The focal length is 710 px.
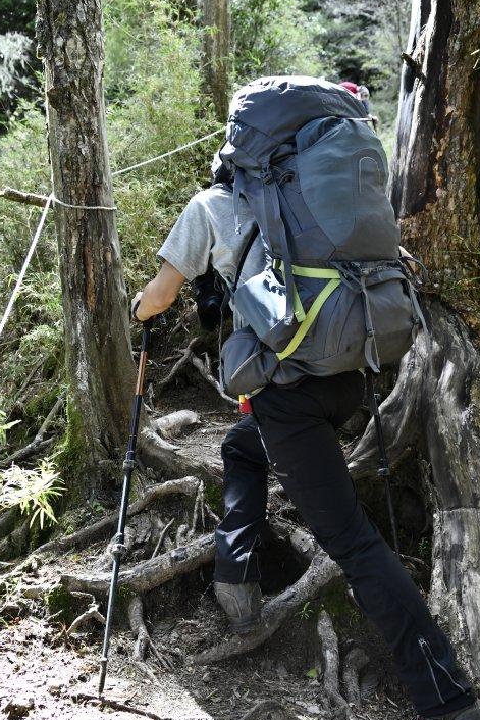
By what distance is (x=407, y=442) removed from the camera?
14.5 feet

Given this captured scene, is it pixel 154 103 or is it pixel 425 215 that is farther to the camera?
pixel 154 103

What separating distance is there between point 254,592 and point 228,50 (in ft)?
25.5

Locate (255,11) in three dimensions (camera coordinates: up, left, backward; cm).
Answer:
(528, -23, -1085)

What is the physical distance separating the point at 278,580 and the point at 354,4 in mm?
15860

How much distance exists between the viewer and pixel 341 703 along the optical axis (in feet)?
11.6

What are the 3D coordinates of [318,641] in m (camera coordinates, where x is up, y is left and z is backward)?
(-1.55, -0.43, -3.90)

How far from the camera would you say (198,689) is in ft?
12.1

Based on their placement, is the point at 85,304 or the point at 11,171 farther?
the point at 11,171

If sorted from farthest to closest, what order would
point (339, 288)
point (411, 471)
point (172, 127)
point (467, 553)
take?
point (172, 127), point (411, 471), point (467, 553), point (339, 288)

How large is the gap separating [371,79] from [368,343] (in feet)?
47.1

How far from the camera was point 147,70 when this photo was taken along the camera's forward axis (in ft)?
29.0

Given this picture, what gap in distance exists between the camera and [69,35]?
166 inches

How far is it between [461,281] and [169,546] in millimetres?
2500

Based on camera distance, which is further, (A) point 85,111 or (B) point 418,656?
(A) point 85,111

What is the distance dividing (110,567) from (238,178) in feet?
8.20

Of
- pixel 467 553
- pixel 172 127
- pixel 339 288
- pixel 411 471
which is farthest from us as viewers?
pixel 172 127

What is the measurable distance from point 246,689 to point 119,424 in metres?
1.97

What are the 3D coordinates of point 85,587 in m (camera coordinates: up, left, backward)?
(-1.30, 0.88, -4.03)

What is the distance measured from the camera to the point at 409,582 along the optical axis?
10.1 feet

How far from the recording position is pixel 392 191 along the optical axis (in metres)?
4.93

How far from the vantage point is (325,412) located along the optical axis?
317cm

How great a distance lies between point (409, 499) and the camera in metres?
4.66
